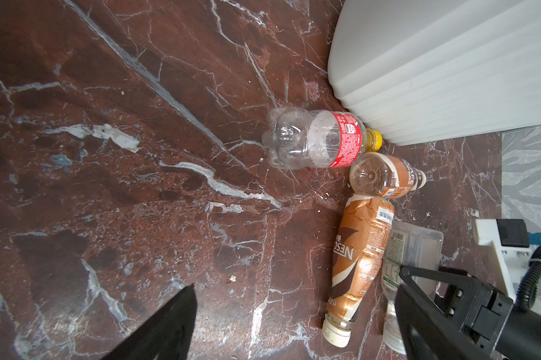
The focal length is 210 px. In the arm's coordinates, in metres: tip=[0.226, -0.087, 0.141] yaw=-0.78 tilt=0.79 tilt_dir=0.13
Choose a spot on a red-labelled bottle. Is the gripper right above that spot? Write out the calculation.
Red-labelled bottle: at (314, 139)
Spot straight below the gripper: (221, 251)
Gap right in the image: about 0.070 m
Gap up in the image: about 0.101 m
Image right, in the arm's axes = (cos(yaw), sin(yaw)) = (cos(-0.78), sin(-0.78)) = (0.711, -0.703)
Image up, in the arm's axes = (-sin(yaw), cos(yaw)) = (0.703, 0.711)
Move = gap right * image right + gap up * image up = 0.070 * (0.711, -0.703) + 0.101 * (0.703, 0.711) = (0.121, 0.023) m
Goal = tip + move = (0.226, -0.087) + (0.121, 0.023) = (0.347, -0.064) m
Distance to move = sqrt(0.121^2 + 0.023^2) = 0.123 m
Lined up (within 0.02 m)? 0.123 >= 0.02, so no
